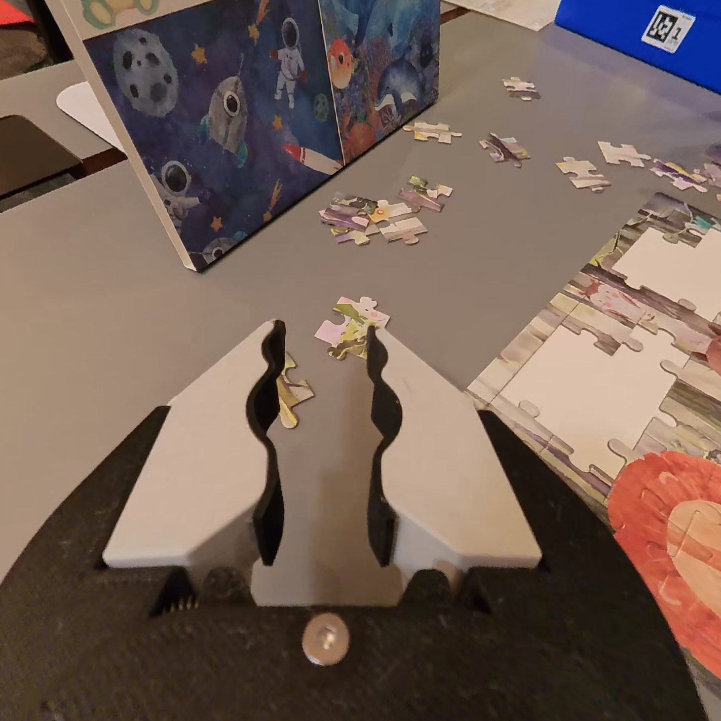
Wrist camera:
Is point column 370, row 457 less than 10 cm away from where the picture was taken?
No.
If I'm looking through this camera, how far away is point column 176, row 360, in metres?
0.199 m.
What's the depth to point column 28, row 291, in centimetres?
21.3 cm.
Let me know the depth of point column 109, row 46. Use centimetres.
16.1 cm.
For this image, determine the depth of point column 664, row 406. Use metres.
0.217 m.
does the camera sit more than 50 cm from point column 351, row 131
No.
